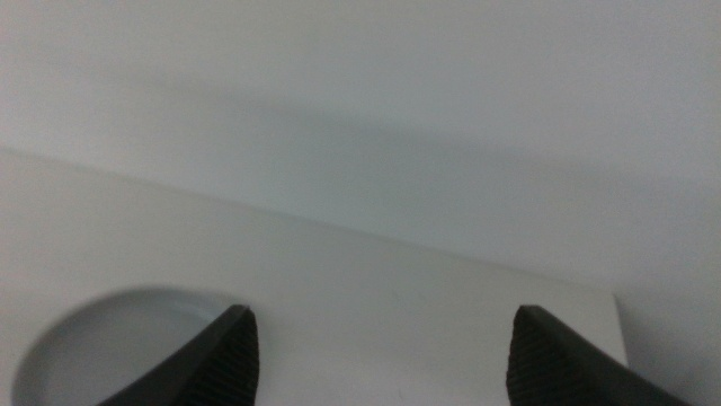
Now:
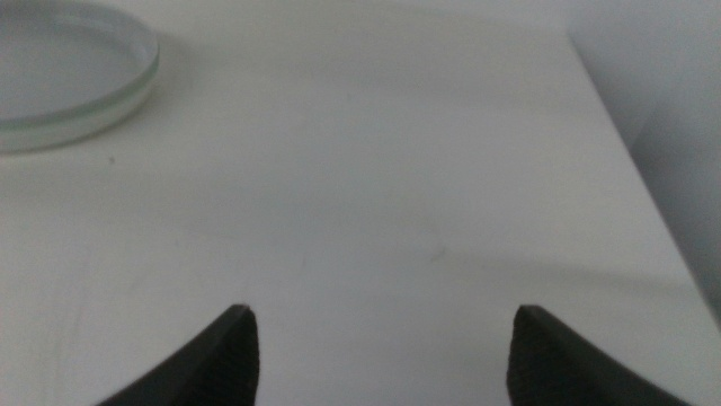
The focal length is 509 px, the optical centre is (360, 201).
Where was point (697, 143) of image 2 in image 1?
out of view
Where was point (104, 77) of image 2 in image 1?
hidden
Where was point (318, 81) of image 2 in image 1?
[372, 374]
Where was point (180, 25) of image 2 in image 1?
[263, 288]
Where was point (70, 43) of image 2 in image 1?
[174, 317]
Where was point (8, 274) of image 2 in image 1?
out of view
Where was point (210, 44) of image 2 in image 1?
[285, 315]
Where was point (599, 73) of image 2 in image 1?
[645, 325]
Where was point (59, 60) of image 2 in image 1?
[163, 340]
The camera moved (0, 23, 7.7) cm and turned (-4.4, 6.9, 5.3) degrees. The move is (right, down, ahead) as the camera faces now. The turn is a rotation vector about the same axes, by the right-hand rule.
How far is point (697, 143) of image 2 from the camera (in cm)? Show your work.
Match in image 1: out of view, so can't triangulate
Depth ≈ 55.5 cm
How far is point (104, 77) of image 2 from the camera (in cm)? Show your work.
Match in image 1: hidden, so can't triangulate
Depth ≈ 40.1 cm
